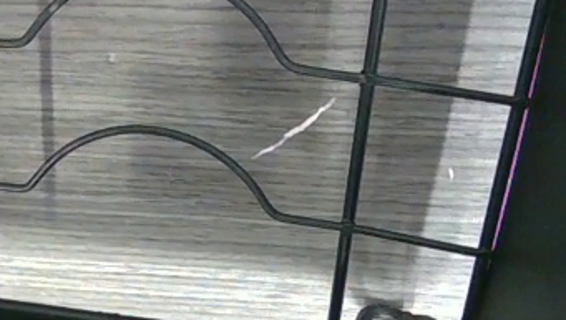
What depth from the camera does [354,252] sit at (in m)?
0.199

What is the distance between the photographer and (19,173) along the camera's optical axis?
0.640ft

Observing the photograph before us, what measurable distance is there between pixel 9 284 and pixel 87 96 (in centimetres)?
6.4

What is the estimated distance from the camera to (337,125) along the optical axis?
18.9 cm

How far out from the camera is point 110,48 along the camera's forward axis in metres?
0.184

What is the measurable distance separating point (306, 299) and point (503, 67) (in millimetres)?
79

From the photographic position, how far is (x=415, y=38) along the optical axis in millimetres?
182

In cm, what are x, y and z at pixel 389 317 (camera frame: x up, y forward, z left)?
(-4.4, 20.1, -2.9)

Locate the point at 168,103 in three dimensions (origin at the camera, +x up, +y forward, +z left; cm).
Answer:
(1.5, 18.8, 3.0)

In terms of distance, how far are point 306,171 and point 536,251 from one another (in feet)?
0.219

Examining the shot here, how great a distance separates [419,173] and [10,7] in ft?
0.372

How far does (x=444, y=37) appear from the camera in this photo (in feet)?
0.598

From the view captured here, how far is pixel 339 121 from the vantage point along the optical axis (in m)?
0.189

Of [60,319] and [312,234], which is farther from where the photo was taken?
[312,234]

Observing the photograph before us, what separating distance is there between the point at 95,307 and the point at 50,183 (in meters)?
0.040

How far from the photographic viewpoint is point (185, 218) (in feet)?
0.648

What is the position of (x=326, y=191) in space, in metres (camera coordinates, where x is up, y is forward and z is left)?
(-0.009, 0.194, -0.011)

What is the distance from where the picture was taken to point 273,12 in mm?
181
